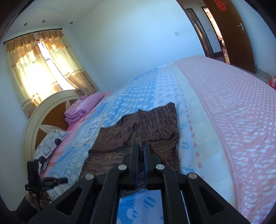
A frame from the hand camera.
Prompt: What's the depth to the bedsheet @ 224,107? Measure in mm. No need to be exact. Use a full sentence.
Response: The camera is separated from the bedsheet @ 224,107 by 265 mm.

Prompt: How far back from the lens is the patterned pillow @ 50,141? Measure in mm. No need to be exact. Use a full sentence.
Response: The estimated depth of the patterned pillow @ 50,141 from the camera is 745 mm.

Prompt: When you look at this photo, can you tell me which of the two, point 159,46 or point 188,120, is positioned farther away from the camera that took it? Use a full sentence.
Response: Of point 159,46 and point 188,120, the camera is farther from point 159,46.

Prompt: What is the distance between the patterned pillow @ 50,141 and the brown knit sweater @ 138,130, measured point to point? Measure in mm. No need to be exact. Use a full sentence.
Response: The real-world distance between the patterned pillow @ 50,141 and the brown knit sweater @ 138,130 is approximately 947 mm.

Prompt: When you look at this photo, can you tell me which of the two, the brown knit sweater @ 138,130 or point 217,134, is positioned farther away from the camera that took it? Use a full sentence.
Response: Between the brown knit sweater @ 138,130 and point 217,134, the one lying at greater depth is the brown knit sweater @ 138,130.

Prompt: In terms of depth, which comes first from the camera: point 142,202 or point 93,75? Use a full sentence.
Response: Measured from the camera, the closer of point 142,202 and point 93,75 is point 142,202.

Prompt: How far does point 188,120 sit from the bedsheet @ 224,107? Measure in mm. No need to be exact. Use a full sentence.
Response: The distance separating the bedsheet @ 224,107 and point 188,120 is roughly 142 mm.

